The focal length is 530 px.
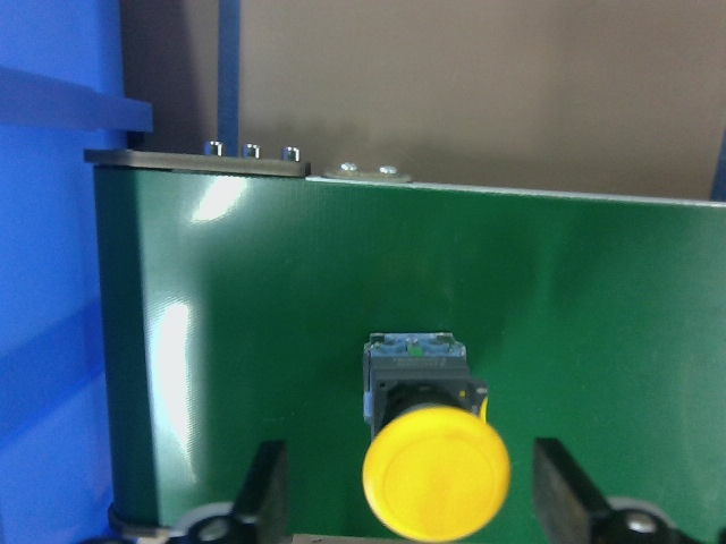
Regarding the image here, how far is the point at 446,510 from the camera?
147 mm

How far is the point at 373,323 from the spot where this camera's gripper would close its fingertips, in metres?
0.057

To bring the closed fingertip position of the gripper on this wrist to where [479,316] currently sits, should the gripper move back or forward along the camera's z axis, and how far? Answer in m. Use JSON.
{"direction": "forward", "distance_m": 0.039}

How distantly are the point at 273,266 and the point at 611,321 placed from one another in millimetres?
128

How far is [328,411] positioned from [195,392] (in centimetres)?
5.3

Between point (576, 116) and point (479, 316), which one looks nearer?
point (479, 316)

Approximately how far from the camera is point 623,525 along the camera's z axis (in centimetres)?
11.4

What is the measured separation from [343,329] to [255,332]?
34 millimetres

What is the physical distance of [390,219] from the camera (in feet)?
0.634

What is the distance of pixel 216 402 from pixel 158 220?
74 millimetres

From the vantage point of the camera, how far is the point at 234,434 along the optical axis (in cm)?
21.0

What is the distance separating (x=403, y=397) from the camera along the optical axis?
164 mm

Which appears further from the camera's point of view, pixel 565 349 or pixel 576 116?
pixel 576 116

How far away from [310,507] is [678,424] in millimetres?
149

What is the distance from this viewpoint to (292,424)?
20.8 cm

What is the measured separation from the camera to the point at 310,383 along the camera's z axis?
20.5cm

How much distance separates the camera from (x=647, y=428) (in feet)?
0.671

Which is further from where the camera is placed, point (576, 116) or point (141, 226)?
point (576, 116)

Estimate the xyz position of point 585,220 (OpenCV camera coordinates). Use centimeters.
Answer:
(8.0, -1.9, 19.1)

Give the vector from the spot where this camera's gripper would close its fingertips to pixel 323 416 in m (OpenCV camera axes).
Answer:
(-0.029, -0.001, 0.047)

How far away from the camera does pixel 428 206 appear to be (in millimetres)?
192

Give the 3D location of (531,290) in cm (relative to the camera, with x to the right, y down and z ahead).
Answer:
(6.2, 0.6, 19.6)

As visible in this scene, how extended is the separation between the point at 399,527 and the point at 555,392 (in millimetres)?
90

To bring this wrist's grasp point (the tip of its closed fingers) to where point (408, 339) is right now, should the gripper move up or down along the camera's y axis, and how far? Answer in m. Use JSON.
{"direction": "up", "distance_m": 0.033}

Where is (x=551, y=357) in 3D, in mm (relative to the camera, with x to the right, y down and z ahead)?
(71, 32, 201)
